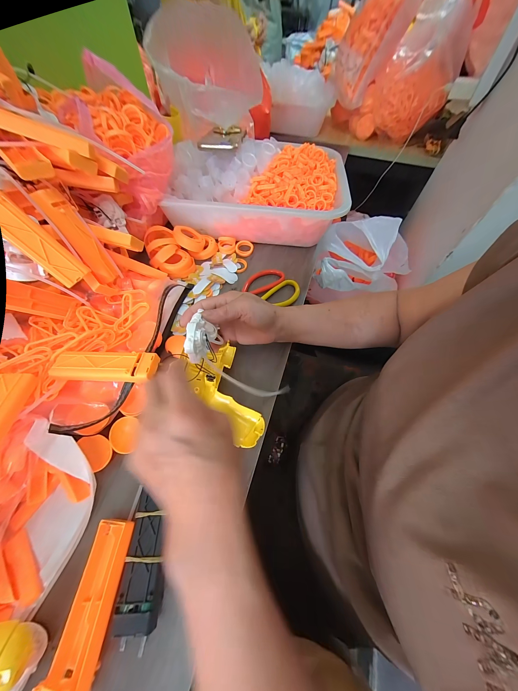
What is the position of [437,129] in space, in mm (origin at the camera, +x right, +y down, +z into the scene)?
(606, -732, 752)

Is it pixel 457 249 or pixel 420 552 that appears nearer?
pixel 420 552

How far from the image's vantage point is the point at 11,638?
150mm

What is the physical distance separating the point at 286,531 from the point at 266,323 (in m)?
0.321

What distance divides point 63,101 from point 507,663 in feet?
2.402

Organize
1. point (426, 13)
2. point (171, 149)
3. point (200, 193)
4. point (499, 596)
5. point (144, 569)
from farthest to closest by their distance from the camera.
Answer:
point (426, 13) > point (200, 193) > point (171, 149) > point (144, 569) > point (499, 596)

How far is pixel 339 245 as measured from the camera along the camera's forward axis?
54.9 centimetres

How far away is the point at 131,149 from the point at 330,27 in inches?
64.52

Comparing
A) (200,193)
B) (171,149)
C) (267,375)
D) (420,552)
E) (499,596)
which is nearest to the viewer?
(499,596)

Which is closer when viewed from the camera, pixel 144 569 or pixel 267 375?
pixel 144 569

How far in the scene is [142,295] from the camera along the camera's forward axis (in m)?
0.341

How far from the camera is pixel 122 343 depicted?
295 mm

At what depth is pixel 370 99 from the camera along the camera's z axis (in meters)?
0.701

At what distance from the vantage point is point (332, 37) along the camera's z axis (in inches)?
43.76

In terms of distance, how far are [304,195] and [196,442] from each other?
0.462m

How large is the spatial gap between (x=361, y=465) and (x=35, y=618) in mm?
315

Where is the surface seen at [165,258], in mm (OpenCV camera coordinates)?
(-161, -151, 384)

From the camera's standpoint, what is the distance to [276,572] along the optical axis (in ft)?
0.990

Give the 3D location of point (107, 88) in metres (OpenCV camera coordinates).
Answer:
(-0.256, -0.433, 0.374)

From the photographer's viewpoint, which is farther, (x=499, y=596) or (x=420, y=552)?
(x=420, y=552)

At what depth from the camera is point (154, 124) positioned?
0.413 meters

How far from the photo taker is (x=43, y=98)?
1.163 ft

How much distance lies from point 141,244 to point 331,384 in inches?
15.39
